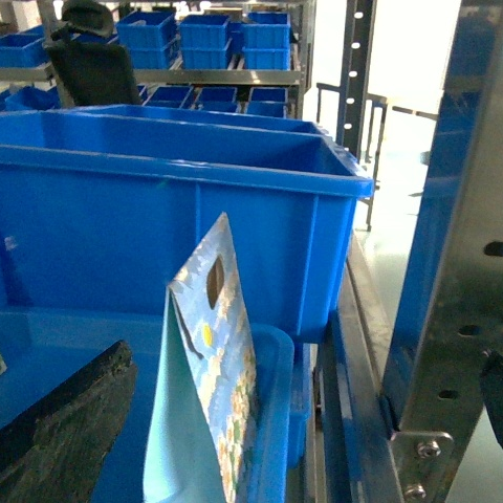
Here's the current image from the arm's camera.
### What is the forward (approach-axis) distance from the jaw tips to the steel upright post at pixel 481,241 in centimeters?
about 9.7cm

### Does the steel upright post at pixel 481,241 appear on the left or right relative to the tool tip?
right

